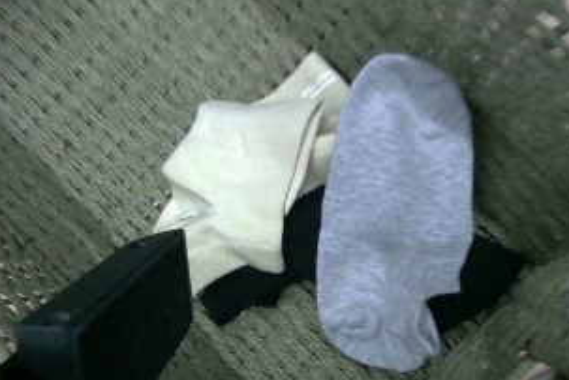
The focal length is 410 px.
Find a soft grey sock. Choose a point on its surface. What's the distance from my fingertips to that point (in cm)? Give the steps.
Where the fingertips would meet: at (378, 249), depth ≈ 11.2 cm
Soft grey sock: at (395, 234), depth ≈ 19.8 cm
Ahead = object depth - fingertip depth = 19.8 - 11.2 = 8.6 cm
Right of the fingertips ≈ 1.5 cm
Down from the fingertips ≈ -0.1 cm
Distance = sqrt(ahead^2 + right^2 + down^2) = sqrt(8.6^2 + 1.5^2 + (-0.1)^2) = 8.7 cm
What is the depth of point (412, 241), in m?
0.20
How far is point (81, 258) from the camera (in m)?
0.25
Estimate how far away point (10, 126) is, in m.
0.26
